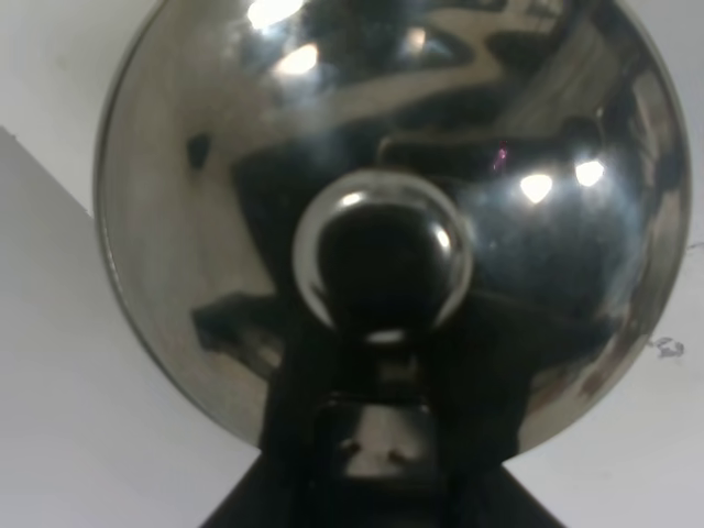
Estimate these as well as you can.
Measured from the camera, the surface at (x=107, y=413) is 0.348 metres away.
The range from the camera to the surface at (x=57, y=426) is 0.329 metres.
Comparing how far the surface at (x=670, y=320) and the surface at (x=668, y=453) are from the camera, the nearer is the surface at (x=670, y=320).
The surface at (x=116, y=22) is at a depth of 0.234 metres.
The photo places the surface at (x=106, y=340) at a depth of 0.356 metres.
Going straight from the surface at (x=562, y=505) to the surface at (x=670, y=320) covers 0.163 metres.
The surface at (x=562, y=505) appears at a camera distance of 0.356 metres.
